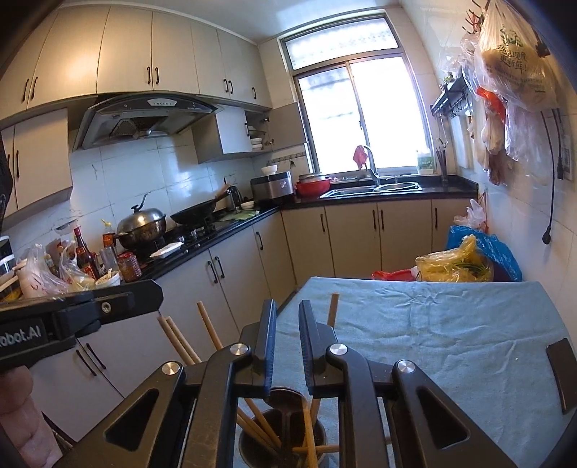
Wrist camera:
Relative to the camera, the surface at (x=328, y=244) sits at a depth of 161.4 cm.
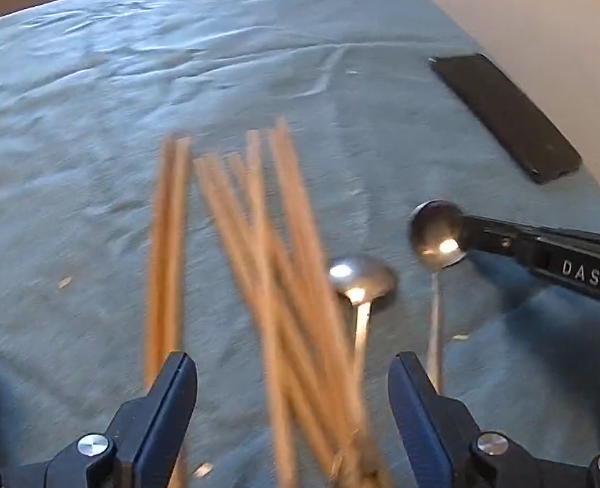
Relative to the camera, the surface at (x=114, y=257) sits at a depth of 22.4 cm.
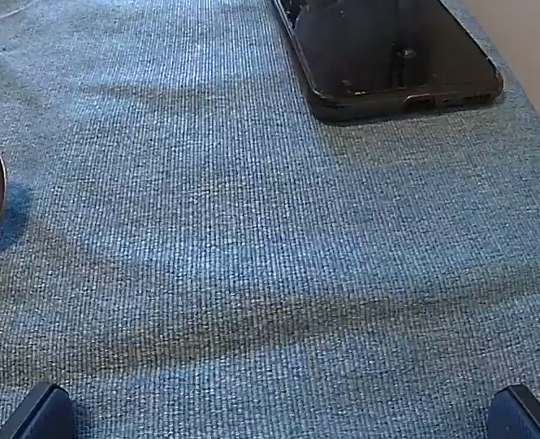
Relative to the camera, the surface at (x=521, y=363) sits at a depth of 11.2 cm.
